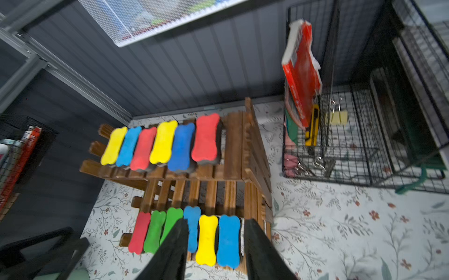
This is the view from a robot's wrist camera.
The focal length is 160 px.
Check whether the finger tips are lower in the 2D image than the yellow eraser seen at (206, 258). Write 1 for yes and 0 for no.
0

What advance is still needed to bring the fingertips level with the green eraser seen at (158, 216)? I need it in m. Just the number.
0.164

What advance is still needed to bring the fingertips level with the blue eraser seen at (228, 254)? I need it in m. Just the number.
0.089

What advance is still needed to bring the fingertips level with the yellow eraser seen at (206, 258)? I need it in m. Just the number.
0.091

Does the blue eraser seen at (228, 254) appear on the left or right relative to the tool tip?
right

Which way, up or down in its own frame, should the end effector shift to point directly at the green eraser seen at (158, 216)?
down

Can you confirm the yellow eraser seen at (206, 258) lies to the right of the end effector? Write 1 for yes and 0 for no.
0

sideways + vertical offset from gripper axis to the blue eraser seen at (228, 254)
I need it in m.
right 0.017, then down 0.189

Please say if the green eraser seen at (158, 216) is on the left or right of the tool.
left

